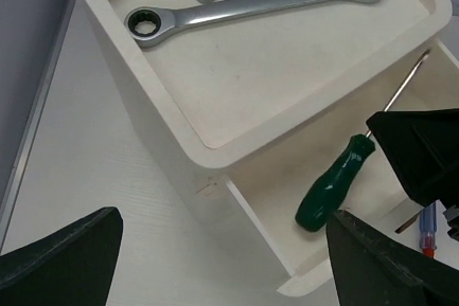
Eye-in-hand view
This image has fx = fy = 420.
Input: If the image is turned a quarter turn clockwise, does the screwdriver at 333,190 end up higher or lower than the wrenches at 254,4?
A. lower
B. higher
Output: A
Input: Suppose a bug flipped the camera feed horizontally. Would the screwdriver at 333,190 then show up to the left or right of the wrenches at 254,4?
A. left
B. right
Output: A
